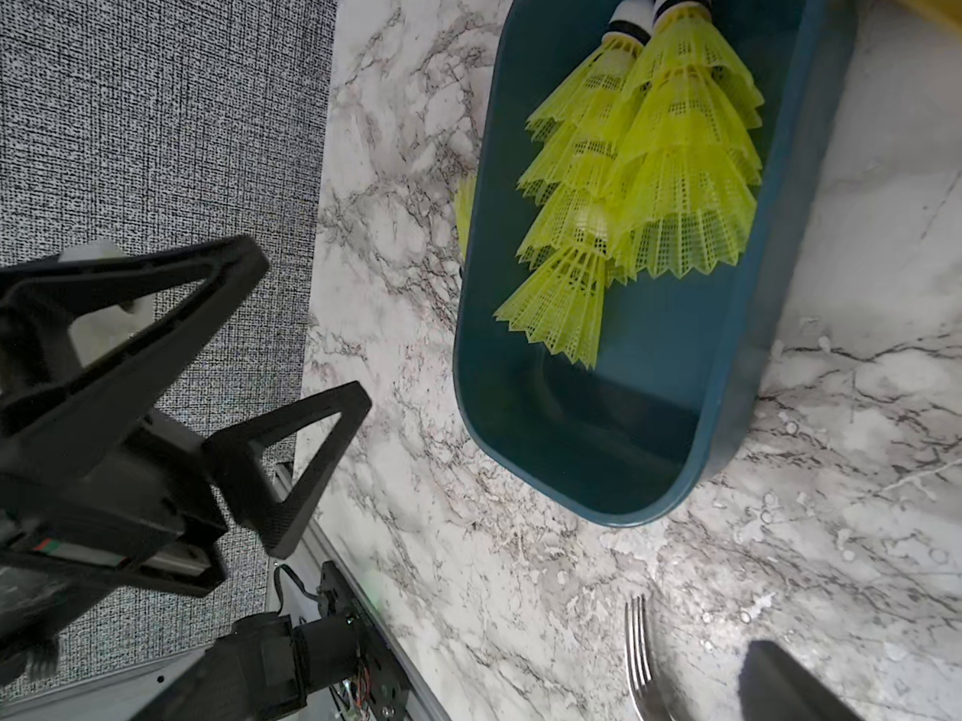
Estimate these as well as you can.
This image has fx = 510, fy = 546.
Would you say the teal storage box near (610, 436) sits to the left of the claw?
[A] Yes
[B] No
B
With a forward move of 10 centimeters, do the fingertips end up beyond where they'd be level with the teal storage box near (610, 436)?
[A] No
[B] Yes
A
